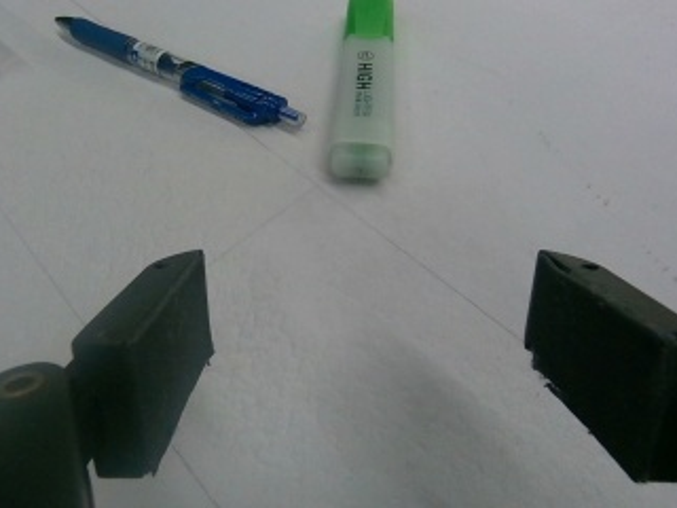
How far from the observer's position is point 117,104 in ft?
0.661

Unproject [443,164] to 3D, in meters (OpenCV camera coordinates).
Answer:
(0.041, -0.036, 0.183)

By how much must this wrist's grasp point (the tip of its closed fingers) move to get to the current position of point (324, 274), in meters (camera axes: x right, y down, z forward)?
(-0.011, -0.002, 0.041)

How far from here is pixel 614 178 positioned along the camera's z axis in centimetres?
18.0

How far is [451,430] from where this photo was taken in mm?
127

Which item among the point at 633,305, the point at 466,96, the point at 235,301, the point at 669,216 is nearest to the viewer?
the point at 633,305

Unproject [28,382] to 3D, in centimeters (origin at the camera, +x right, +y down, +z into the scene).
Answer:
(-4.3, 1.8, 6.3)

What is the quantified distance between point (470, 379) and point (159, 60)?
0.185m

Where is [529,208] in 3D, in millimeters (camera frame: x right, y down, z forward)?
(71, -17, 171)

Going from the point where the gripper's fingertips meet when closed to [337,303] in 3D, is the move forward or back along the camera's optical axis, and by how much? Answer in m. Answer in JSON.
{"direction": "forward", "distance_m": 0.035}

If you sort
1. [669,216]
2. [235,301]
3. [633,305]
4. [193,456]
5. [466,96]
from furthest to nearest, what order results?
[466,96], [669,216], [235,301], [193,456], [633,305]

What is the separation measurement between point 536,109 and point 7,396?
211mm

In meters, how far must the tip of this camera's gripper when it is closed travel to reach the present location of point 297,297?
0.041

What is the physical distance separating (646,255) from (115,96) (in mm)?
224

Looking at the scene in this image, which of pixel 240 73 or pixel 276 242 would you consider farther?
pixel 240 73

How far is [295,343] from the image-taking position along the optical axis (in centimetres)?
14.0

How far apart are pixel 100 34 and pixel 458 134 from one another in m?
0.175

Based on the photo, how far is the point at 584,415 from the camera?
0.084m

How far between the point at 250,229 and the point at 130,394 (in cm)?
10.2

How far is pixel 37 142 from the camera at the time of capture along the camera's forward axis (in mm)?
188

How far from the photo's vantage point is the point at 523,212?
0.170m

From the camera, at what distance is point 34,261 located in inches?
6.09

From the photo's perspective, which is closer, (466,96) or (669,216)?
(669,216)

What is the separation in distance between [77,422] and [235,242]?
0.106 m

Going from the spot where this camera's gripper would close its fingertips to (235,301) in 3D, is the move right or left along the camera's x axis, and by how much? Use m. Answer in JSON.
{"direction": "left", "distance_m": 0.039}

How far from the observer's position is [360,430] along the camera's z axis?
0.413ft

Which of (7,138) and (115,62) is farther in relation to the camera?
(115,62)
